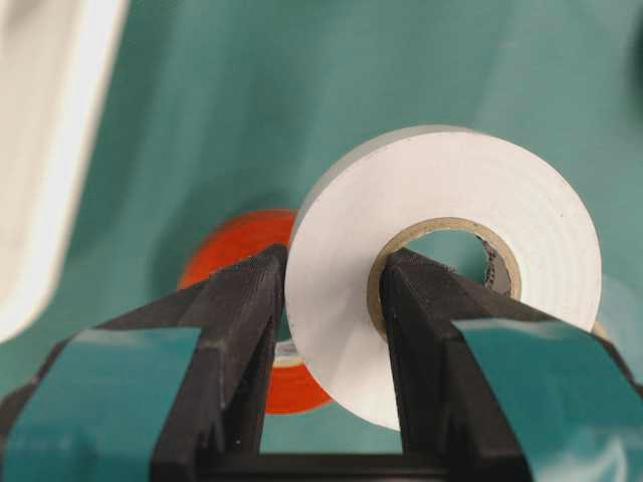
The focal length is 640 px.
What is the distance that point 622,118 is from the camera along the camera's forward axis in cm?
26.1

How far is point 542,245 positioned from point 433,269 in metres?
0.031

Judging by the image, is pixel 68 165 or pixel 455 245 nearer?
pixel 68 165

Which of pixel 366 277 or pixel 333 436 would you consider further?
pixel 333 436

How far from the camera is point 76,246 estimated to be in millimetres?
232

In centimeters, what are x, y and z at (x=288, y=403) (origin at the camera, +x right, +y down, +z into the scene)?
(-0.8, 6.3, 24.2)

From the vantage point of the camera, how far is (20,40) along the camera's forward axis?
0.213 m

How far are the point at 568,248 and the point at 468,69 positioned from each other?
12.8 centimetres

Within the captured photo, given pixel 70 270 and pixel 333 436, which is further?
pixel 333 436

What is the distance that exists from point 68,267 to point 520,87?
185mm

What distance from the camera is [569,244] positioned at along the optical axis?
0.136 metres

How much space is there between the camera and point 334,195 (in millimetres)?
133

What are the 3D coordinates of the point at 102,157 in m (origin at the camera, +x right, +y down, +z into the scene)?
(-0.074, -0.028, 0.228)

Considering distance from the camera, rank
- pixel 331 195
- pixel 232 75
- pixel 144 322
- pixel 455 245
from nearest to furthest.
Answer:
pixel 144 322
pixel 331 195
pixel 232 75
pixel 455 245

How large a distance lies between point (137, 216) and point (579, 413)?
0.192m

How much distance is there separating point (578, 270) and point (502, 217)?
0.021m

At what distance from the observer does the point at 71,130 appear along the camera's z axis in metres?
0.184

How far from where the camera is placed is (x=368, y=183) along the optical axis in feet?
0.436

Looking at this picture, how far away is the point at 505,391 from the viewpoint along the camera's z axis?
73 millimetres

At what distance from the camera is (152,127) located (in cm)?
22.9

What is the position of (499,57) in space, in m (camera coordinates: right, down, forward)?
(0.073, -0.069, 0.247)

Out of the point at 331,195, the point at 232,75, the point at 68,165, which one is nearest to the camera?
the point at 331,195

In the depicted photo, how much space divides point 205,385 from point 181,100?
16.9 cm
